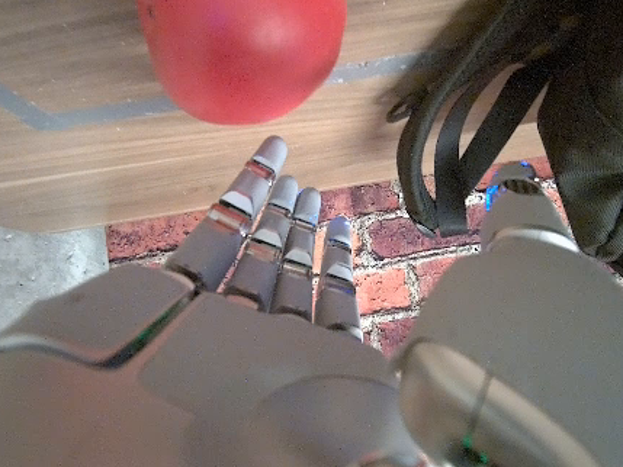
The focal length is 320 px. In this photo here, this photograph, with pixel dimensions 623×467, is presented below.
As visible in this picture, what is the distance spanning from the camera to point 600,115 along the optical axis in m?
0.148

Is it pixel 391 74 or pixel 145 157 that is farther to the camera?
pixel 145 157

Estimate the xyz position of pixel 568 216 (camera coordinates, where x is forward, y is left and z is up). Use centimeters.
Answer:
(21.5, -17.7, 1.0)

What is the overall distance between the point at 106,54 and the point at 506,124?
0.278 metres

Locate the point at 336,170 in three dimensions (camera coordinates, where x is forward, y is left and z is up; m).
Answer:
(0.402, -0.032, 0.072)

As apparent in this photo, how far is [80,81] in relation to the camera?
0.203 meters

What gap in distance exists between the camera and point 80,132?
0.253 meters

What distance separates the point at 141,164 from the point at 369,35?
0.236 meters

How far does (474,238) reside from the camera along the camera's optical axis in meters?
0.459

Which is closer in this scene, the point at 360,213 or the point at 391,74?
the point at 391,74

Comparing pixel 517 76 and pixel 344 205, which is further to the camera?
pixel 344 205

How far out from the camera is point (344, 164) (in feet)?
1.271

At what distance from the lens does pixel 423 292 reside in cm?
46.3

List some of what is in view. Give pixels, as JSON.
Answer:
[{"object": "ball", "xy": [238, 34]}]

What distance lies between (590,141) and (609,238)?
0.261 ft

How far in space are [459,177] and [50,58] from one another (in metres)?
0.297

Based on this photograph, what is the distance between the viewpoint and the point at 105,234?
510 millimetres

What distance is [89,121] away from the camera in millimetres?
241
